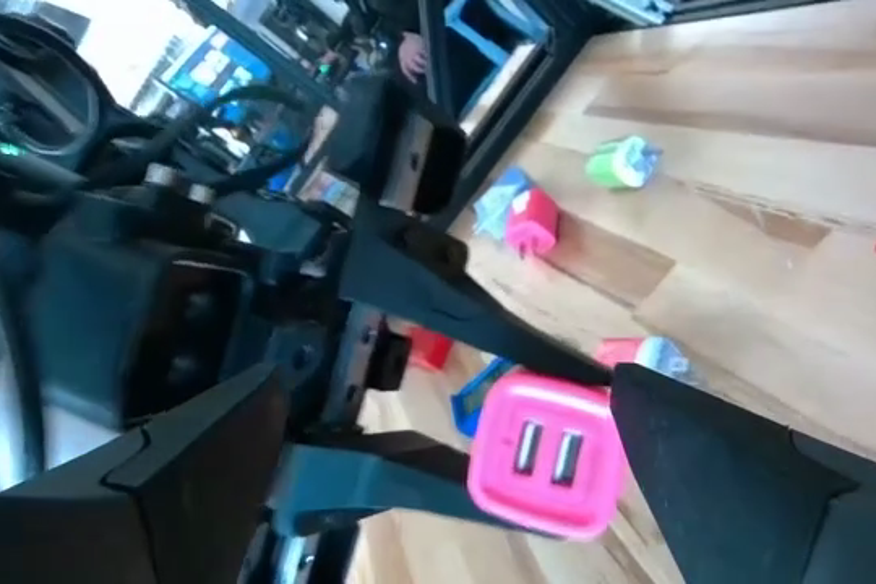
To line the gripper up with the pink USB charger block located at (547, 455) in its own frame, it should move 2.1 cm to the right and 2.1 cm down.
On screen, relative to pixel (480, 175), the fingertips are lower.
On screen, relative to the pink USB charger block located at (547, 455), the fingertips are higher.
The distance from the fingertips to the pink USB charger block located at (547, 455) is 3.0 cm.
